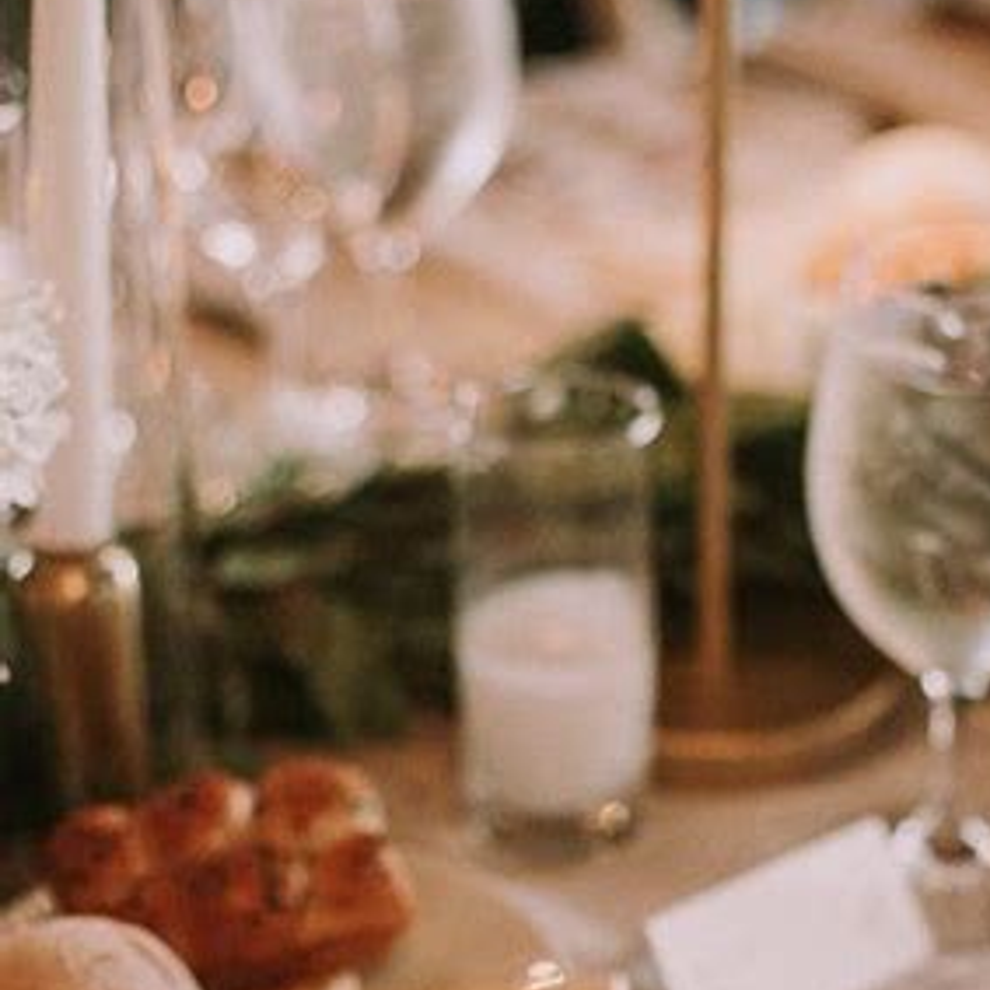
Input: Range to the spot at pixel (837, 676) (meters)? Leave out the unit.
Output: 1.33
Input: From this vantage point, how far off is the stemmed glass at (970, 515) (meters)? Leave out the unit.
Output: 1.16
Input: depth from camera for the spot at pixel (229, 725)
Measure in meters. Leave out the unit.
Output: 1.27
Input: In this image, is the spot at pixel (907, 907) over 1.8 m away from the camera? True or false?
Output: false
Input: Where along the depth axis is the spot at pixel (578, 715), counting from the camera (meters)? Leave out the unit.
Output: 1.22
Input: What distance separates the spot at pixel (837, 676) from the stemmed glass at (970, 515) (meters)? Leave out the unit.
Output: 0.18
